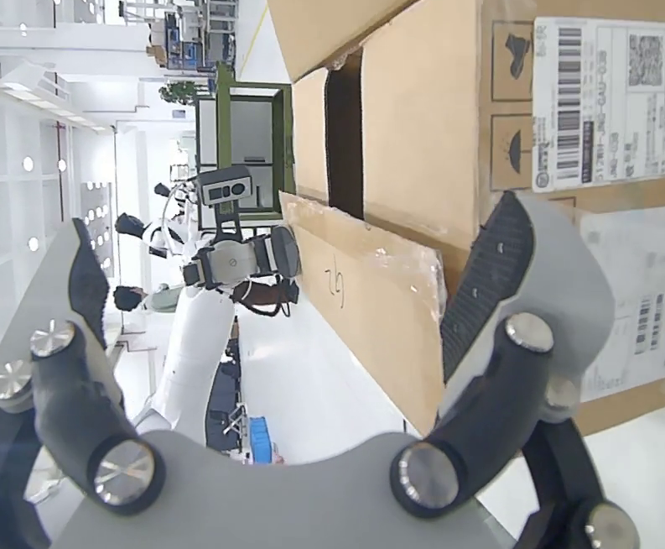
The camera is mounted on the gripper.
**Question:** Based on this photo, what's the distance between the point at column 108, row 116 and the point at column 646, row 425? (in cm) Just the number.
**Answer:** 761.0

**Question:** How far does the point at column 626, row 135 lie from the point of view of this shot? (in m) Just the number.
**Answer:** 0.190

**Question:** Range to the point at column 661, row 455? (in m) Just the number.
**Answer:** 0.283

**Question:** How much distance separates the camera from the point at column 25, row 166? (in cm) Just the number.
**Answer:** 574.4

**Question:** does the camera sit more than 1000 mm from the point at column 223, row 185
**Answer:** no

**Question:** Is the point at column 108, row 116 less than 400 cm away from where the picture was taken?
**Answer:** no

